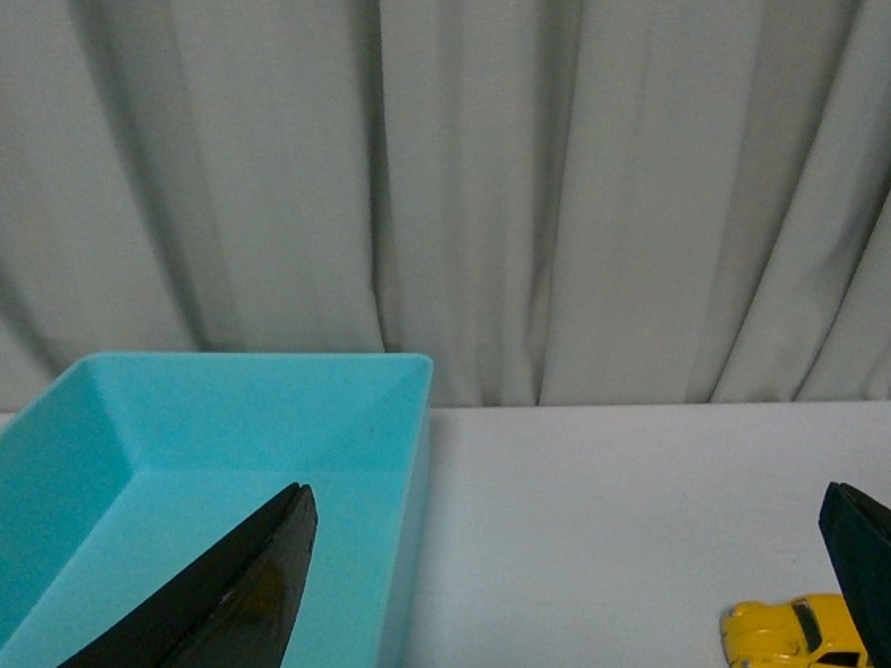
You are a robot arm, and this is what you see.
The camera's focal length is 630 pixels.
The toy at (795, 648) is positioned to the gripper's right.
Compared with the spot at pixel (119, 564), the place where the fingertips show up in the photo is higher.
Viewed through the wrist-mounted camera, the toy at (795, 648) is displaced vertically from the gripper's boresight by 22.0 centimeters down.
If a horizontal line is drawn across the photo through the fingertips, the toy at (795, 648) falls below it.
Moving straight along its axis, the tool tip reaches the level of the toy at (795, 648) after 12.5 centimeters.
